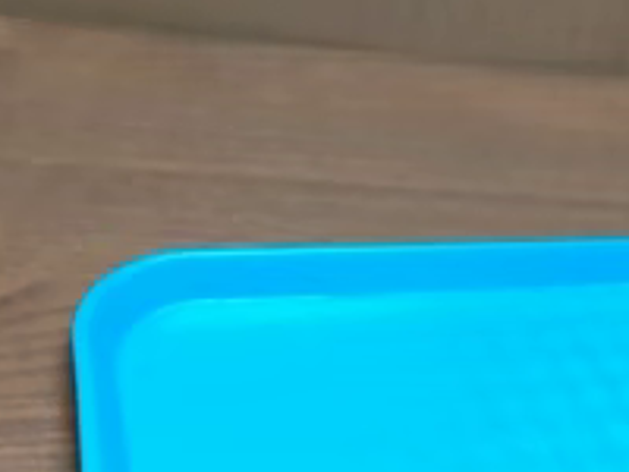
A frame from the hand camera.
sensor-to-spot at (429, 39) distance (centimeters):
63
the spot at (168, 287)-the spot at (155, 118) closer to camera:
spot at (168, 287)
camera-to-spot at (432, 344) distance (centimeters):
39
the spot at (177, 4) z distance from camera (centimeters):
60
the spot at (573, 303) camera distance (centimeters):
42
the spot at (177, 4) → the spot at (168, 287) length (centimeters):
27
